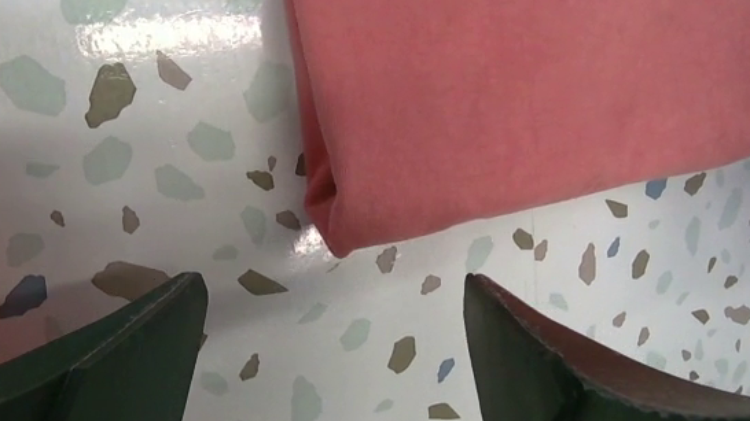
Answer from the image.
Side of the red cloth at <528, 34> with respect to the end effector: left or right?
right

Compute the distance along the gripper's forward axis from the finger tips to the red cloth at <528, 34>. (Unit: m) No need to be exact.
0.10

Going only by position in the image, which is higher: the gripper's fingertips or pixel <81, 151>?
pixel <81, 151>

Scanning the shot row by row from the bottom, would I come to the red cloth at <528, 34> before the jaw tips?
no

